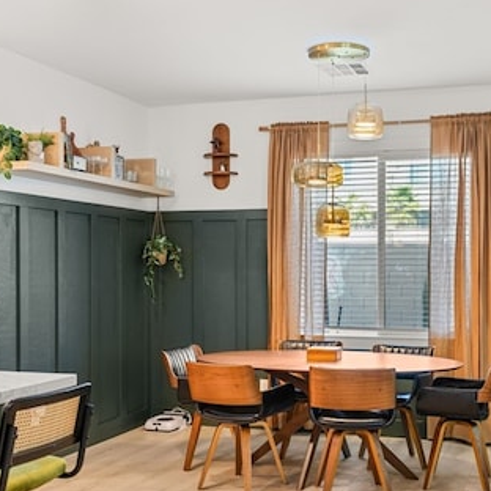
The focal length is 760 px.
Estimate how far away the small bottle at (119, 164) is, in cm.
584.8
